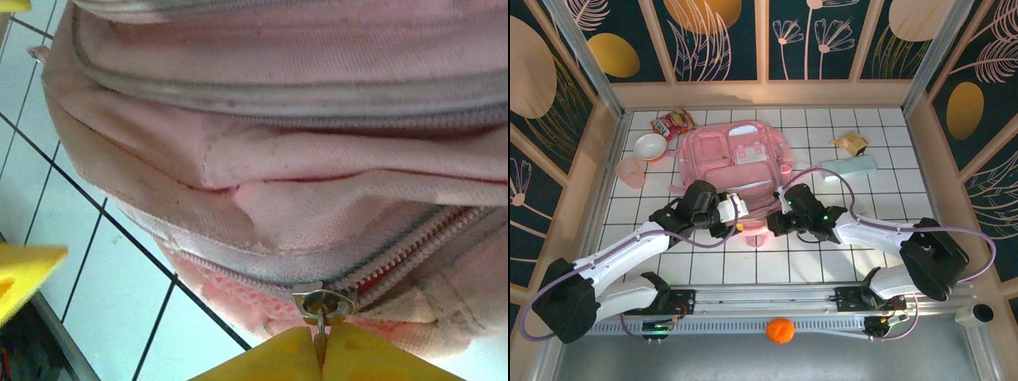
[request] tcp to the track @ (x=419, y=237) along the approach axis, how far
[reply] Still 0.5 cm.
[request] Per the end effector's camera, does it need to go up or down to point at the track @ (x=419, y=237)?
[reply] Up.
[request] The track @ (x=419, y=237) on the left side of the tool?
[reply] no
